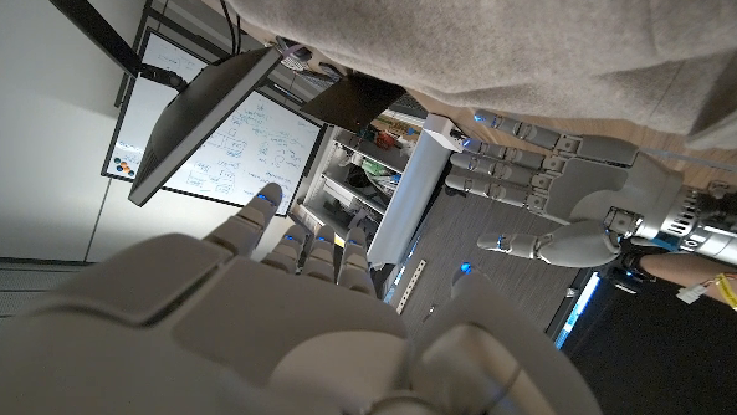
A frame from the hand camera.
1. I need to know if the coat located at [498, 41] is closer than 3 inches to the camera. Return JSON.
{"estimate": false}
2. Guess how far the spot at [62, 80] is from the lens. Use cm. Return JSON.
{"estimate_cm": 141.6}
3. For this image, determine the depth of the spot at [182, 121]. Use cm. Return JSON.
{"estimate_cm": 54.7}
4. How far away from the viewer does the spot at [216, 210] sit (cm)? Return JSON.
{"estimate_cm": 211.9}
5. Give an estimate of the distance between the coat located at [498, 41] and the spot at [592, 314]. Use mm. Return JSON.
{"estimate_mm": 2130}
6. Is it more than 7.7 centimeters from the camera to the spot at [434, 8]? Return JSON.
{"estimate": true}
